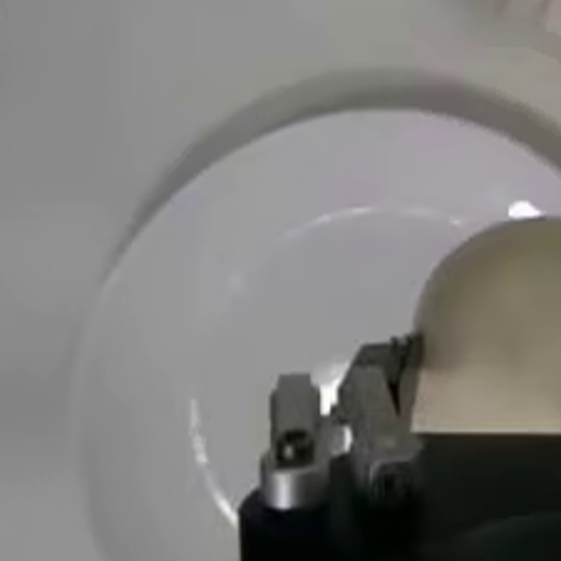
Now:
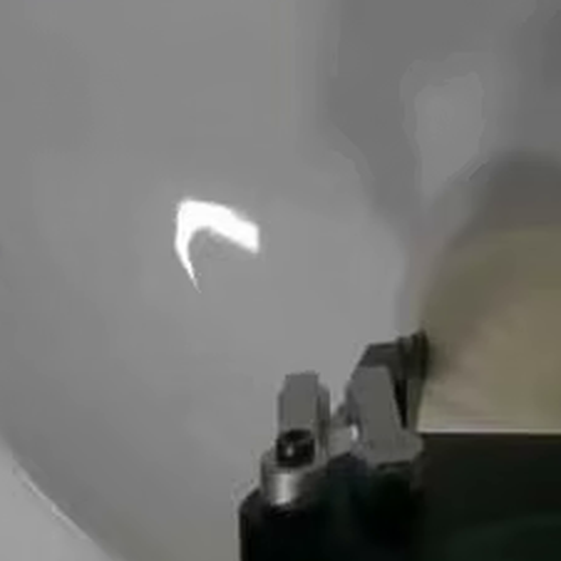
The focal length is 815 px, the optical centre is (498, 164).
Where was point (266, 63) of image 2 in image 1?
[288, 331]
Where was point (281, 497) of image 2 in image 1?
on the gripper
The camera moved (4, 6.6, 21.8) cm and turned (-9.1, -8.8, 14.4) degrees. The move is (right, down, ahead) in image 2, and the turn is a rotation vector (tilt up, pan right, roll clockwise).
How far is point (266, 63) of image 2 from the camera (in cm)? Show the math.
Same point in image 1: (288, 331)
Lens distortion: small
With the camera's turn undone = (288, 331) rotated by (9.1, 8.8, -14.4) degrees = (449, 227)
Disparity in x = 449 - 266 = 183 px
Pixels from centre = 449 - 498 = -49 px
Depth = (focal length × move right - pixels from centre × move ahead) / disparity = (815 × 4 - (-49) × 21.8) / 183 = (3260 - (-1068.2)) / 183 = 4328.2 / 183 = 23.7 cm
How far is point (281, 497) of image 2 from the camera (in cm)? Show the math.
Same point in image 1: it moves with the camera, so can't triangulate
Depth ≈ 13.9 cm
